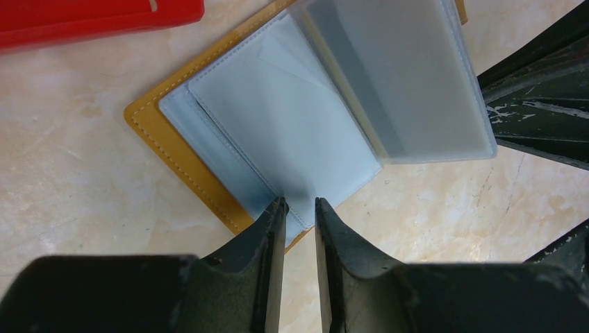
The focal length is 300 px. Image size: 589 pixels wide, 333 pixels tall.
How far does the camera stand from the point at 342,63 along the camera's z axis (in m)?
0.14

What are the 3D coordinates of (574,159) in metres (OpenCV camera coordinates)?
(0.111, -0.003, 0.119)

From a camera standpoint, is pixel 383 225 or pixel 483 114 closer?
pixel 483 114

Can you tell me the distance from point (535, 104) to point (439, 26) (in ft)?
0.17

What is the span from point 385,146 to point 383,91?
0.110 feet

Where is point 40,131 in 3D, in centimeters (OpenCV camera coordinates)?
(-9.8, -1.3, 11.2)

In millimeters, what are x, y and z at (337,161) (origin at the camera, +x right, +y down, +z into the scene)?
(20, -3, 157)

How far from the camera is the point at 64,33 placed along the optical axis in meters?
0.09

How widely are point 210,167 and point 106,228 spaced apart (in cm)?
5.1

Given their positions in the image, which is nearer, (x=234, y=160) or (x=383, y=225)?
(x=234, y=160)

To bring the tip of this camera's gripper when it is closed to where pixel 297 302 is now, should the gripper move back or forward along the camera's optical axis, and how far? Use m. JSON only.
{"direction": "forward", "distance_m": 0.028}

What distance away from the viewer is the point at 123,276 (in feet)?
0.11

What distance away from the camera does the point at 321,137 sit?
150 mm

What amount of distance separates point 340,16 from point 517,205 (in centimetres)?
23.0

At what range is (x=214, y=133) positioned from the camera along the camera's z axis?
0.13m

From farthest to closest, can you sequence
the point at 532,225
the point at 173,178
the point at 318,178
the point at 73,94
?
1. the point at 532,225
2. the point at 318,178
3. the point at 173,178
4. the point at 73,94

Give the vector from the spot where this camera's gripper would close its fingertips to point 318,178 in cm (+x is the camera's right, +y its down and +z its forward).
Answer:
(1.0, -1.3, 0.6)

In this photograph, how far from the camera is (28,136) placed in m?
0.11

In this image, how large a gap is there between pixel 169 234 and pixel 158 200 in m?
0.02

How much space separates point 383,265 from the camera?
71 millimetres

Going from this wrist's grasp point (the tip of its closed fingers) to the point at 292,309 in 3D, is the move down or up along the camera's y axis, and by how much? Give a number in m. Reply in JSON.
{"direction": "down", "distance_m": 0.065}

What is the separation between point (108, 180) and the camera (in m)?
0.12

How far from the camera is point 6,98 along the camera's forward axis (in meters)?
0.11

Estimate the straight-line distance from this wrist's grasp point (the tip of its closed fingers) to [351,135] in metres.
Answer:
0.04

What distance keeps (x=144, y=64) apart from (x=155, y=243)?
0.08m

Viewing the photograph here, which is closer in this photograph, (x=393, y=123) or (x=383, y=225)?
(x=393, y=123)

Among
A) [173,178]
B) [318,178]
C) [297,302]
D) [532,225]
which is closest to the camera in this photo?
[173,178]
